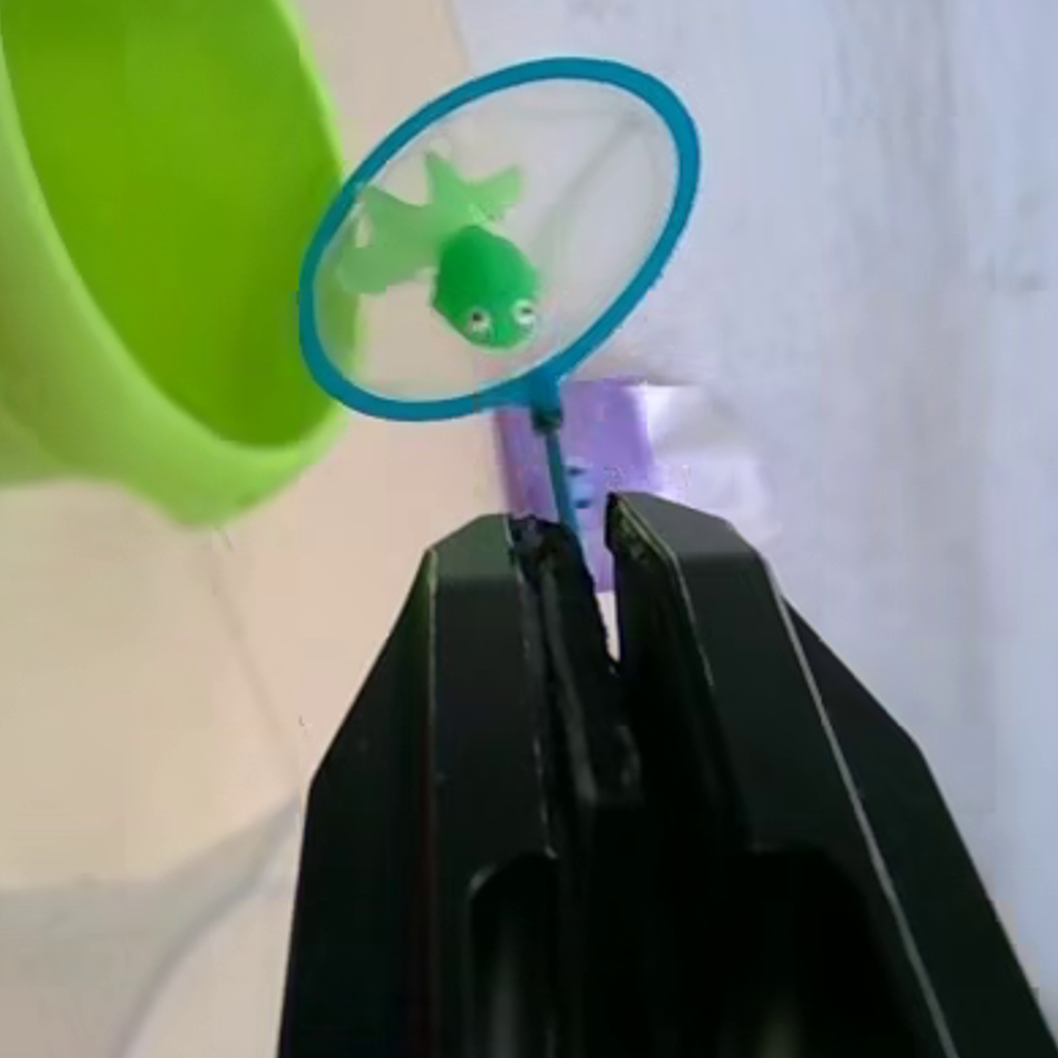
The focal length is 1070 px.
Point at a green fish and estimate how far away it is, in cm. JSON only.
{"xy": [482, 278], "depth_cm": 17.6}
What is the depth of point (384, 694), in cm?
7.1
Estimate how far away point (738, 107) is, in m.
0.595
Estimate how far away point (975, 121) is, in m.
0.535
